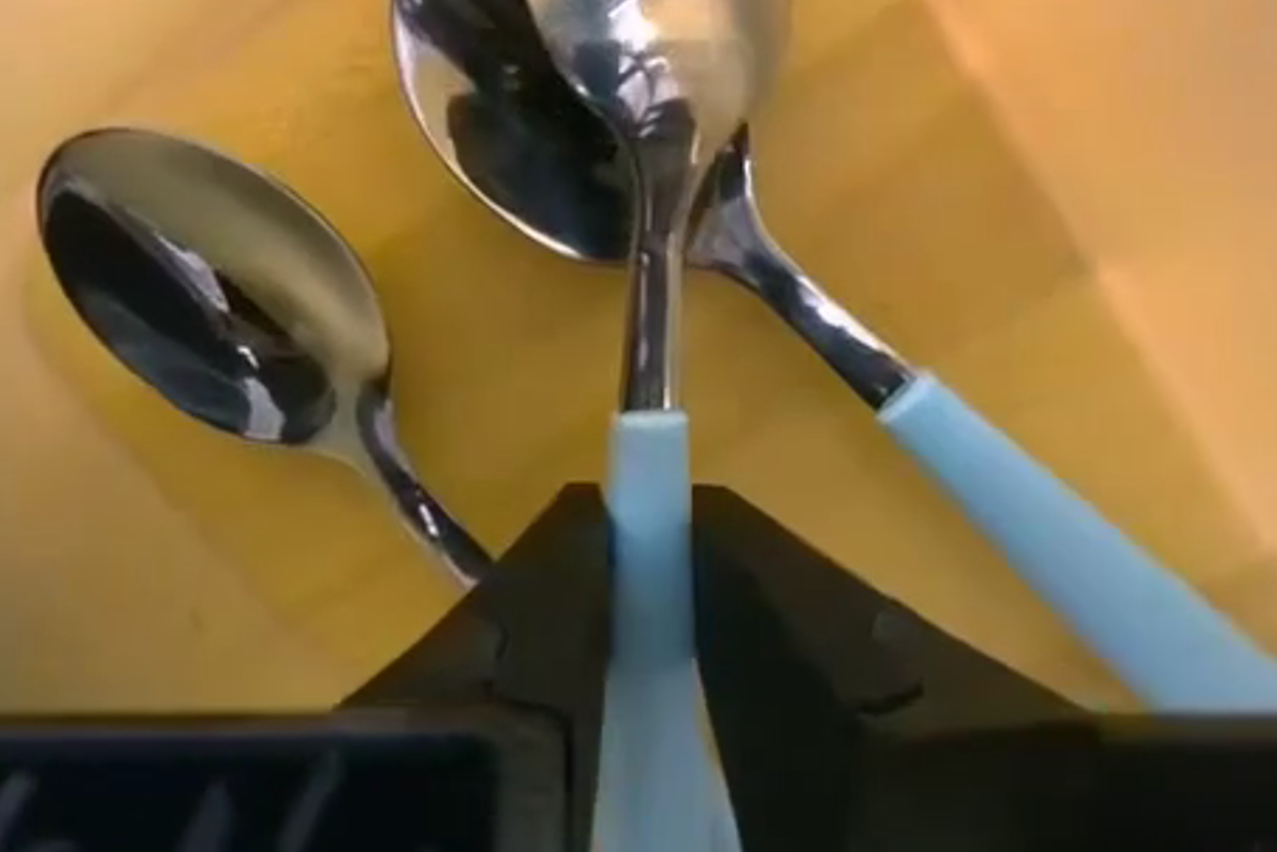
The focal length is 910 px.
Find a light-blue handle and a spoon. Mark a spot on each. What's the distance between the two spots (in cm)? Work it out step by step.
Light-blue handle: at (1109, 566), depth ≈ 11.1 cm
Spoon: at (209, 274), depth ≈ 9.4 cm
Gap across the image ≈ 10.9 cm
Depth gap = 11.1 - 9.4 = 1.7 cm
Straight-line distance = sqrt(gap across the image^2 + depth gap^2) = sqrt(10.9^2 + 1.7^2) = 11.0 cm
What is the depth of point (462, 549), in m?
0.114
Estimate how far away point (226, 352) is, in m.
0.098
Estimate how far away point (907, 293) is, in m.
0.108
